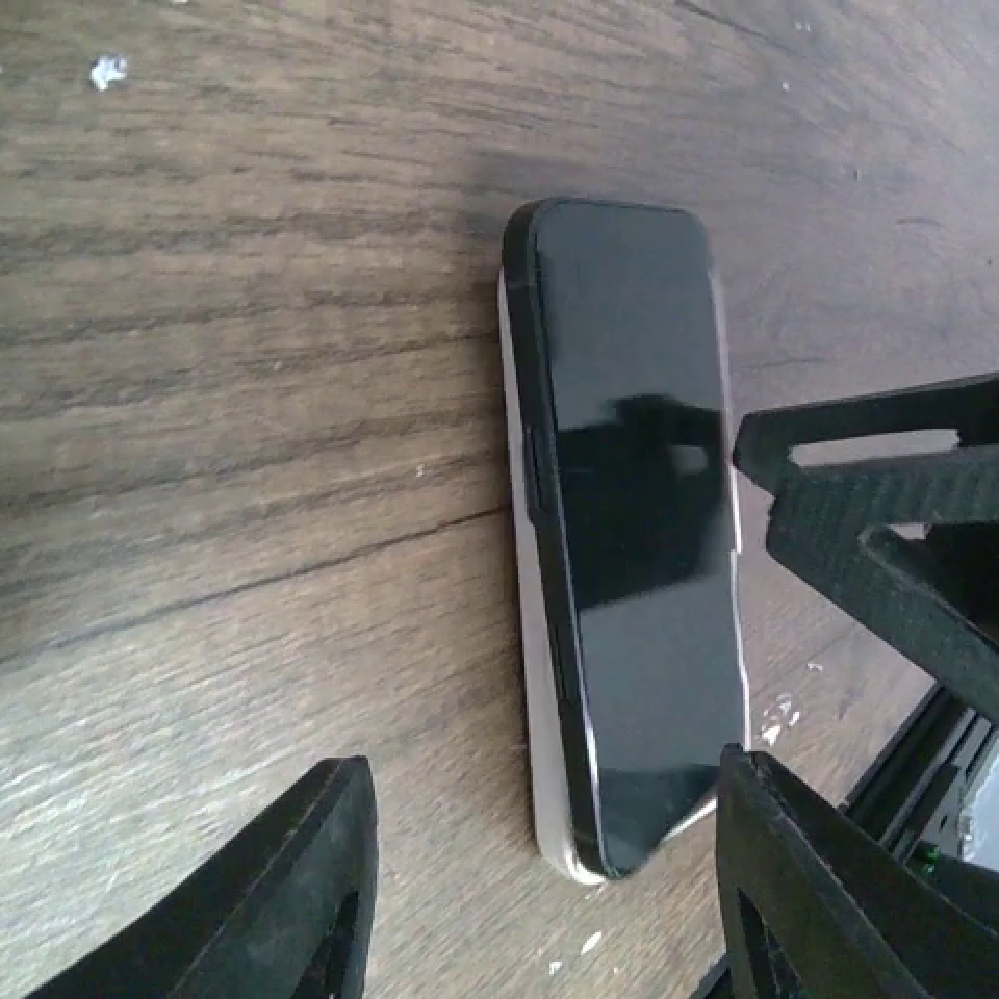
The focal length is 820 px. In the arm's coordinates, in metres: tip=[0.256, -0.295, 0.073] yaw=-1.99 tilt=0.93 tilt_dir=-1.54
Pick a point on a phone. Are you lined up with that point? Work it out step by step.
Phone: pixel (612, 344)
Spot straight below the gripper: (248, 697)
Error right in the picture ~ 0.072 m
Error up in the picture ~ 0.063 m
Picture right, in the arm's axes = (cos(yaw), sin(yaw)) = (cos(-1.99), sin(-1.99)) = (-0.407, -0.913)
Picture up, in the arm's axes = (-sin(yaw), cos(yaw)) = (0.913, -0.407)
Move = error right * picture right + error up * picture up = 0.072 * (-0.407, -0.913) + 0.063 * (0.913, -0.407) = (0.028, -0.091) m
Goal = tip + move = (0.256, -0.295) + (0.028, -0.091) = (0.284, -0.386) m
Length of the move = sqrt(0.028**2 + (-0.091)**2) = 0.095 m
Lined up (within 0.02 m)? 0.095 >= 0.02, so no
